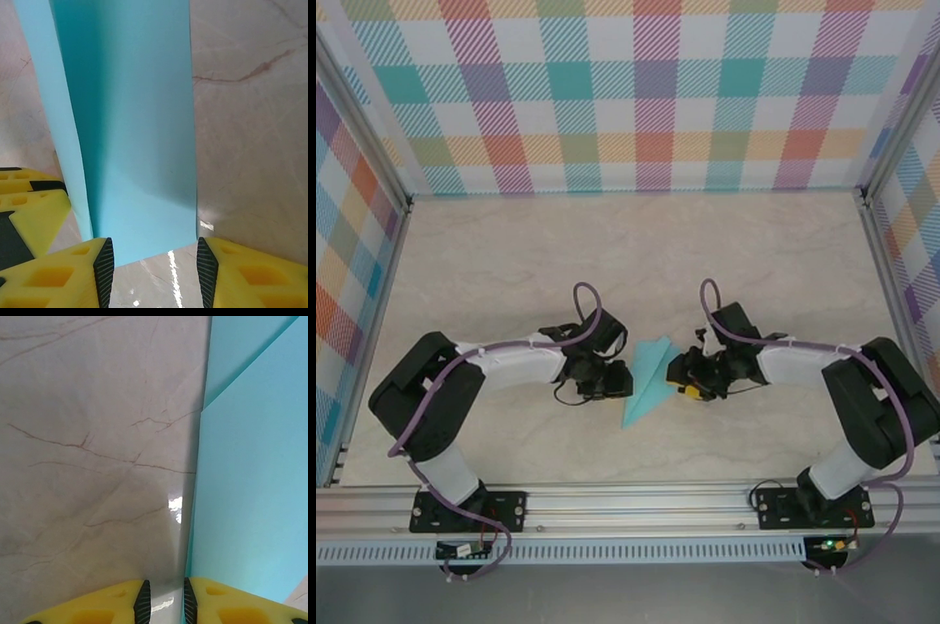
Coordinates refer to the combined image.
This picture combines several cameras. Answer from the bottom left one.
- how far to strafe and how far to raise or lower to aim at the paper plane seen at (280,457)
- The offset is 4.1 centimetres right and 3.9 centimetres up.
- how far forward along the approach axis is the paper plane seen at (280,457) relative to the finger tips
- Close to 2.4 centimetres.
